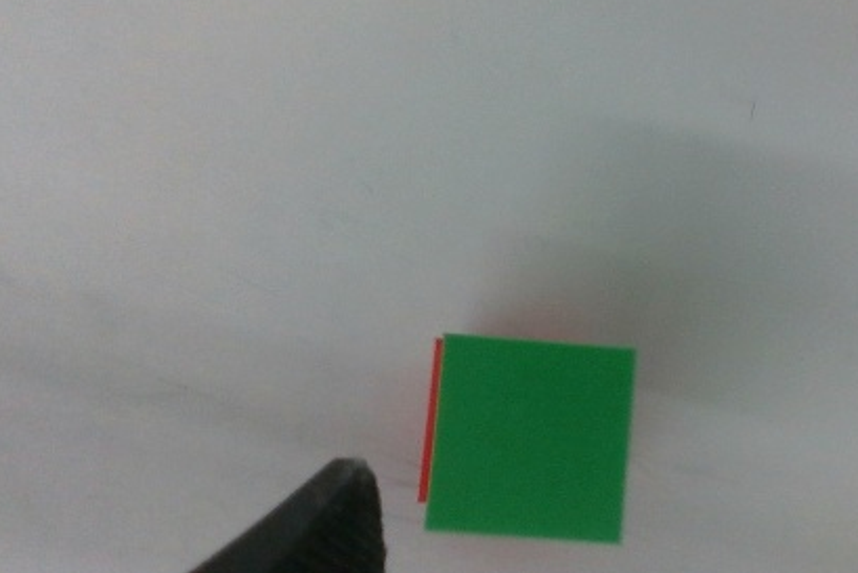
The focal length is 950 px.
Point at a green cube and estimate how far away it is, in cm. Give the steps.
Pixel: (533, 404)
Endpoints: (522, 536), (537, 342)
Size in pixels = sqrt((537 - 522)^2 + (536 - 342)^2) = 195 px
Physical size ≈ 4.9 cm
Depth = focal length * physical size / size in pixels = 950 * 4.9 / 195 = 23.9 cm
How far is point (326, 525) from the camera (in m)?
0.097
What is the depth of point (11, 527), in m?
0.321
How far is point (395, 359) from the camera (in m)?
0.337
